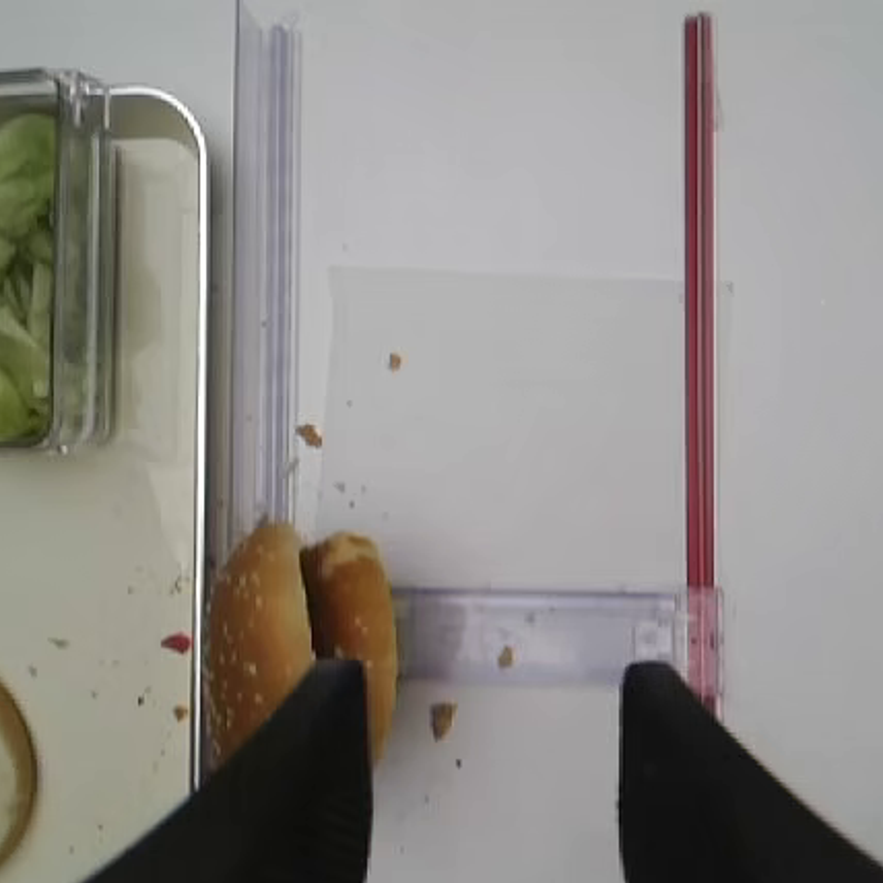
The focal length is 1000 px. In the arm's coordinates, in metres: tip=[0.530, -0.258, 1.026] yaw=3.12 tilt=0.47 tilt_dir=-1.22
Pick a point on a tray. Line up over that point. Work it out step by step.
Tray: pixel (44, 566)
Where the gripper would land: (617, 589)
Error right in the image ~ -0.226 m
Error up in the image ~ 0.006 m
Image right, in the arm's axes = (cos(yaw), sin(yaw)) = (cos(3.12), sin(3.12)) = (-1.000, 0.022)
Image up, in the arm's axes = (-sin(yaw), cos(yaw)) = (-0.022, -1.000)
Move = error right * image right + error up * image up = -0.226 * (-1.000, 0.022) + 0.006 * (-0.022, -1.000) = (0.226, -0.011) m
New position = tip + move = (0.530, -0.258) + (0.226, -0.011) = (0.756, -0.269) m
Distance to move = sqrt(0.226**2 + (-0.011)**2) = 0.226 m
Lined up before moving (within 0.02 m)? 0.226 >= 0.02, so no
